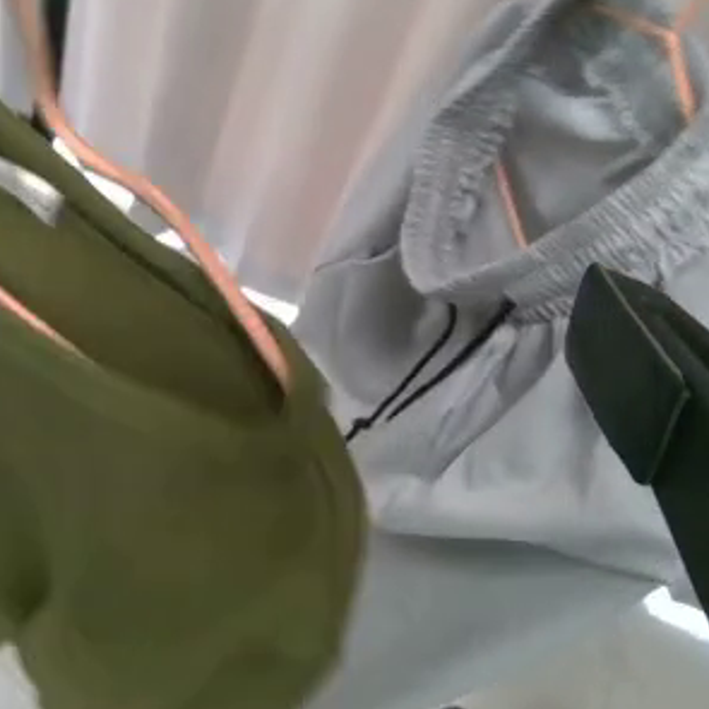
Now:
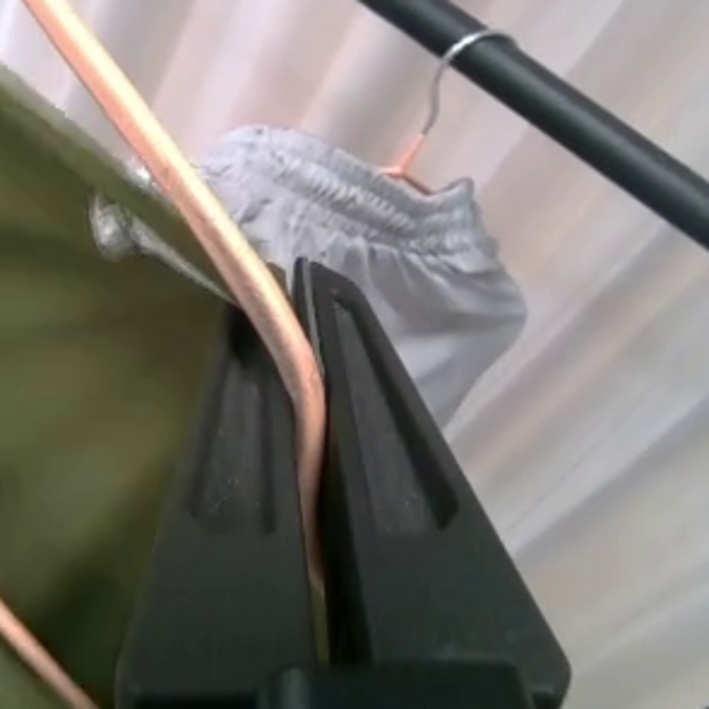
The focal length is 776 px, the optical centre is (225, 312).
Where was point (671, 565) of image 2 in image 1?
out of view
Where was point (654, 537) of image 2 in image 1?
out of view
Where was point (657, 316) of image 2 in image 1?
out of view
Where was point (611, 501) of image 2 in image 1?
out of view
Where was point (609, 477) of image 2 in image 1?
out of view
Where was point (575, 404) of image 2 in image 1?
out of view
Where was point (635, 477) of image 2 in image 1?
out of view
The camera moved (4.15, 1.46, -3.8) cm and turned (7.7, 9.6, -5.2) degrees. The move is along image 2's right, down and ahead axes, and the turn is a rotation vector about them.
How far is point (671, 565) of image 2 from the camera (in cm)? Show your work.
In image 1: out of view, so can't triangulate
Estimated depth ≈ 103.5 cm
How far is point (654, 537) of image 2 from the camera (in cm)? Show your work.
In image 1: out of view, so can't triangulate
Estimated depth ≈ 103.1 cm
